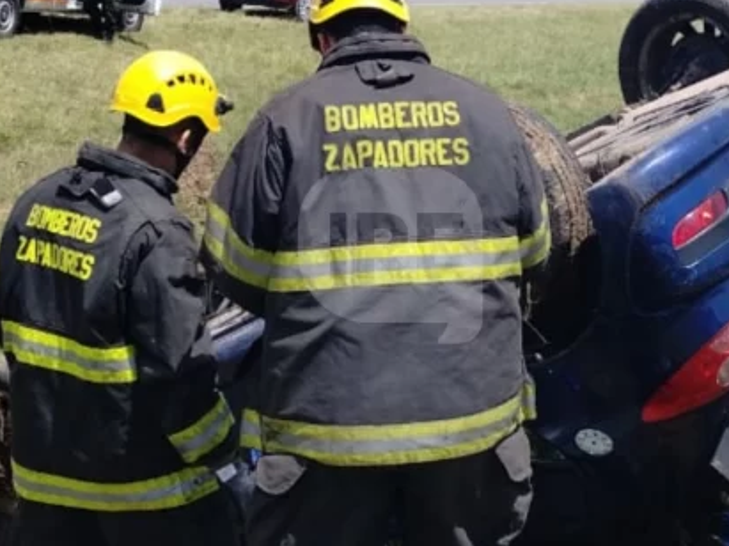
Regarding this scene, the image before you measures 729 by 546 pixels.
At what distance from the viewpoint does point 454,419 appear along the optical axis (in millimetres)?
2744

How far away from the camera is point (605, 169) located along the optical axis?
3.87 meters

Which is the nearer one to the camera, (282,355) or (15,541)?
(282,355)

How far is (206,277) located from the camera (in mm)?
3050

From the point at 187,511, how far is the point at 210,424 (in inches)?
8.9

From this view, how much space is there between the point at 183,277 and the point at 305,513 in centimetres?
61

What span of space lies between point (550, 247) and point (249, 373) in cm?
86

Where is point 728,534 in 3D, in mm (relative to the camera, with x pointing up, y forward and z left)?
(-703, 3642, -977)

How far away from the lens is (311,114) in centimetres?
276

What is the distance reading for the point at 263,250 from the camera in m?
2.79

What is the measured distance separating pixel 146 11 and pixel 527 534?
1333 centimetres

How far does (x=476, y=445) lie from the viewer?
2.78m

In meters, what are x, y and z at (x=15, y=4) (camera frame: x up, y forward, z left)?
(2.99, 15.22, 3.89)

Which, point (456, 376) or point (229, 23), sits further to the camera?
point (229, 23)

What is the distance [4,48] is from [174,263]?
11.6 m

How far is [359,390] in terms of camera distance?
2.69 meters

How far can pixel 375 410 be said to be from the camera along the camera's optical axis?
2691mm

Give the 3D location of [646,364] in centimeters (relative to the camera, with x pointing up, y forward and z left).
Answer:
(-23, 339, -70)

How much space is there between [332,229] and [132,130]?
0.77m

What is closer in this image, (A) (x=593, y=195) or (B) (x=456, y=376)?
(B) (x=456, y=376)

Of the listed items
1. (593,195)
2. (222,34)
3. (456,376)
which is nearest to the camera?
(456,376)

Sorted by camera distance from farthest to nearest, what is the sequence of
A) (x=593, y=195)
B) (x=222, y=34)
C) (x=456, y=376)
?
(x=222, y=34) → (x=593, y=195) → (x=456, y=376)

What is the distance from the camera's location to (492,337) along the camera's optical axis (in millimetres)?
2820
